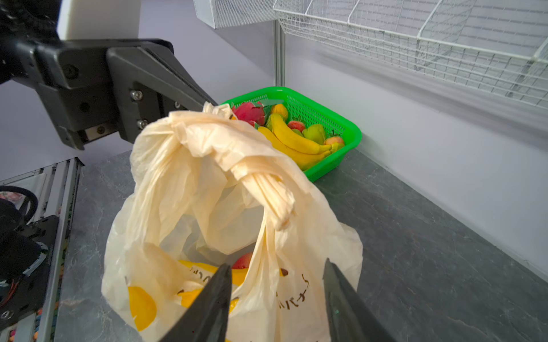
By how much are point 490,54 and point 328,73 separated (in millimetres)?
442

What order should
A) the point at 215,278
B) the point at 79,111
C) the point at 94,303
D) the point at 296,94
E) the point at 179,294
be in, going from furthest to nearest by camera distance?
the point at 296,94, the point at 94,303, the point at 179,294, the point at 79,111, the point at 215,278

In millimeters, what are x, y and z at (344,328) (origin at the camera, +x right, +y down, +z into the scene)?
(23, 54, 67)

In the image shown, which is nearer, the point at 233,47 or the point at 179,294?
the point at 179,294

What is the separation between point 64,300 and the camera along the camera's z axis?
0.323m

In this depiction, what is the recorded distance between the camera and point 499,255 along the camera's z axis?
35.5 cm

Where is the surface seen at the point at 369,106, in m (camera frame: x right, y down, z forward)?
(0.251, -0.148, 0.526)

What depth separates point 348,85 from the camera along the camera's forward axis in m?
0.558

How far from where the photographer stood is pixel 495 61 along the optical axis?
0.658 ft

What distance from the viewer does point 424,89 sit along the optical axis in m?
0.409

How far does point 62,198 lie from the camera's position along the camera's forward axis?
477mm

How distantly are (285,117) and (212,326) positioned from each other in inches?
24.00

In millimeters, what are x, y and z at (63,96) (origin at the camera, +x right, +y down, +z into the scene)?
(-130, -39, 117)

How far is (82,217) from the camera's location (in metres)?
0.436

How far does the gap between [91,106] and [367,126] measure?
574 millimetres

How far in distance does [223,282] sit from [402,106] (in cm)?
52.5

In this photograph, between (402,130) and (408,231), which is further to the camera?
(402,130)

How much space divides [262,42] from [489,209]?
76.0 centimetres

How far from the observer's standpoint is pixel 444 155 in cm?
41.6

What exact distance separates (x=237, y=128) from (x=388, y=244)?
1.315ft

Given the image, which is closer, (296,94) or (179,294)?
(179,294)

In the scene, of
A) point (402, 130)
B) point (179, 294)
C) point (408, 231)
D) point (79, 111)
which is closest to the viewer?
point (79, 111)

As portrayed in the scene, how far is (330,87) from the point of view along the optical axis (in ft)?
2.014
